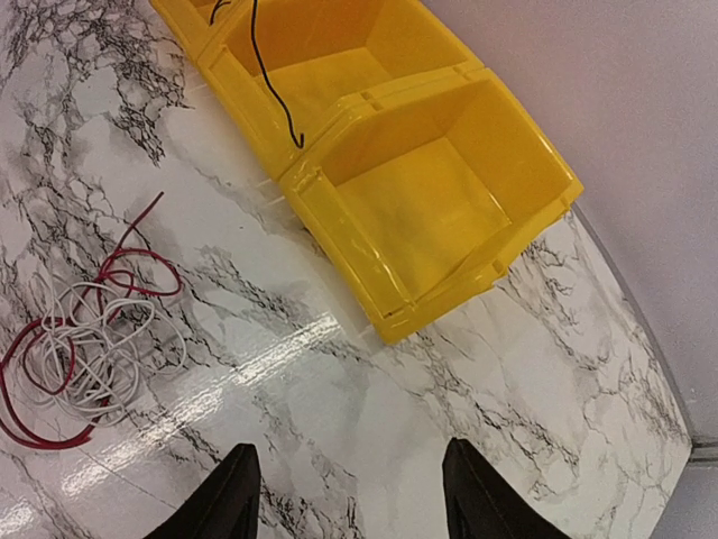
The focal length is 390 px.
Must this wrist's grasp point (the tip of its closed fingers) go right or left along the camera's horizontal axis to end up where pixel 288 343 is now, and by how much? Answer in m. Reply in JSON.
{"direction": "left", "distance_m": 0.038}

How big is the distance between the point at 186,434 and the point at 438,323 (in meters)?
0.178

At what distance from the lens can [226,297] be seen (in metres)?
0.228

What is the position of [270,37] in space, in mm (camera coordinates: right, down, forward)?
(-60, -173, 255)

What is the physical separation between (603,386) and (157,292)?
36.5 centimetres

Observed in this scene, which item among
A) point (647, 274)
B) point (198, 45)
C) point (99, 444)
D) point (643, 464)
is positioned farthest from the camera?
point (647, 274)

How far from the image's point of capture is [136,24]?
0.279 metres

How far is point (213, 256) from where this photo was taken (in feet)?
0.768

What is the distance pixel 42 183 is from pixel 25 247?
49 millimetres

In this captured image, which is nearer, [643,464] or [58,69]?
[58,69]

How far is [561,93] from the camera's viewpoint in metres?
0.325

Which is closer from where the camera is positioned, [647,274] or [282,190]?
[282,190]

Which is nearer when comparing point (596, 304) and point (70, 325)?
point (70, 325)

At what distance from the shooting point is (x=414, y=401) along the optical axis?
0.240 m

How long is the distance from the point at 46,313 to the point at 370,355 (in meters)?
0.206

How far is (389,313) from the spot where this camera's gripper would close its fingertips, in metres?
0.127

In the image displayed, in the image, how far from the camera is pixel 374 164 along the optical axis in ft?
0.916

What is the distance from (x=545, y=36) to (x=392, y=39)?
0.516ft

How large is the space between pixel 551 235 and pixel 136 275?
34.1 centimetres

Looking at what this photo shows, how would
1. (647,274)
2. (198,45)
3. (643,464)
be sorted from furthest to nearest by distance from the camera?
(647,274), (643,464), (198,45)

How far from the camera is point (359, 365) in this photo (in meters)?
0.238

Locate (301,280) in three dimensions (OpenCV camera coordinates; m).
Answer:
(-0.031, 0.009, 0.246)

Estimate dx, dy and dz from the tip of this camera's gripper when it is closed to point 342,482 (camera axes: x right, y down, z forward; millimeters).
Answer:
(-5, 79, 116)

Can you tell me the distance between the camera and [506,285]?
0.292 meters

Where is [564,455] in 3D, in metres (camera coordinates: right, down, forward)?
(0.176, 0.154, 0.257)

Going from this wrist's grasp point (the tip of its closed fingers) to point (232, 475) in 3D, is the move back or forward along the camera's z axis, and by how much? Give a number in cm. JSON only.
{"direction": "back", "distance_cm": 1.9}

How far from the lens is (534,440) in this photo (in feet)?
0.834
